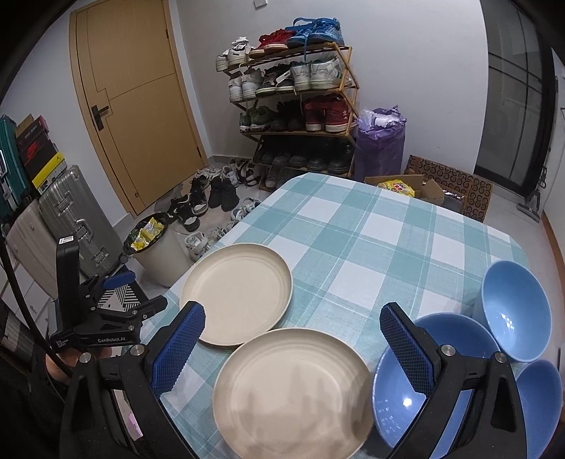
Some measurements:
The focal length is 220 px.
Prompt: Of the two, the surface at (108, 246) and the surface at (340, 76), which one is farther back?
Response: The surface at (108, 246) is the more distant one.

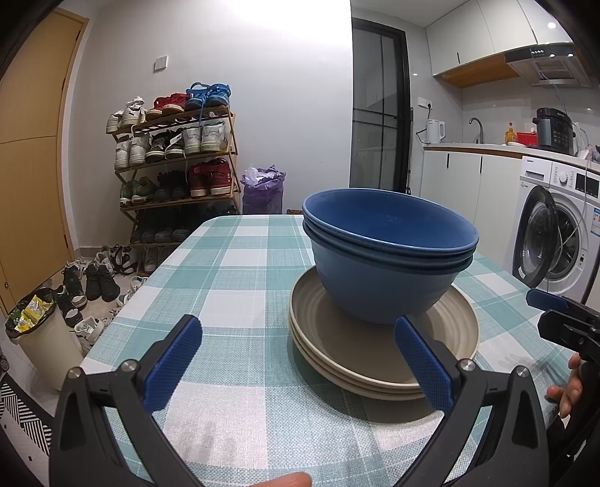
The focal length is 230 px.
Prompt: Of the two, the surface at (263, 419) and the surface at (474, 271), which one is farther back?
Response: The surface at (474, 271) is the more distant one.

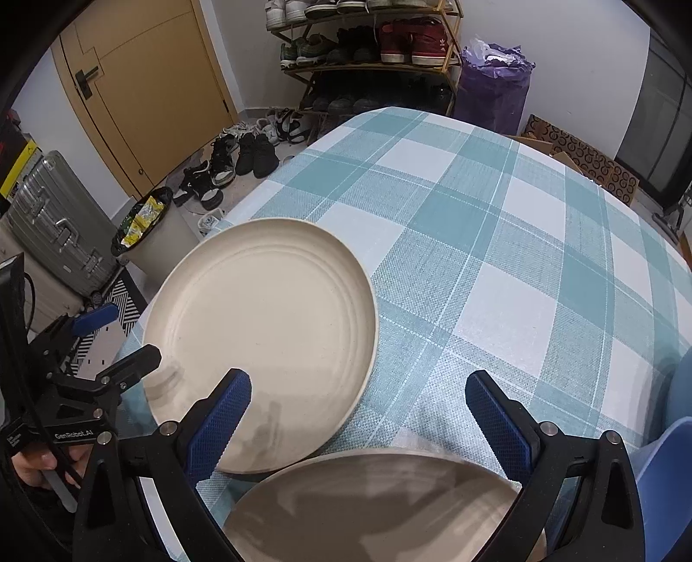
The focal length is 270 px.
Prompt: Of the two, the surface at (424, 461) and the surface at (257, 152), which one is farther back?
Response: The surface at (257, 152) is the more distant one.

